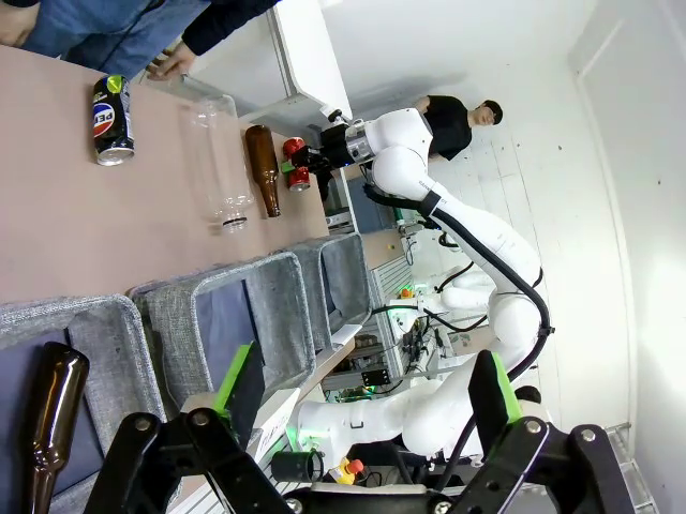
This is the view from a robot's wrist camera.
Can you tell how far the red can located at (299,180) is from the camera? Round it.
Around 92 centimetres
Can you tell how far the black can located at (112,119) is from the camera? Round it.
Around 41 centimetres
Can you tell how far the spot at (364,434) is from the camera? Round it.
Around 91 centimetres
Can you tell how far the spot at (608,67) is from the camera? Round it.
Around 261 centimetres
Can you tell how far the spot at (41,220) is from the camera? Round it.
Around 34 centimetres
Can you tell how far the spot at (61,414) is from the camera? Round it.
Around 27 centimetres
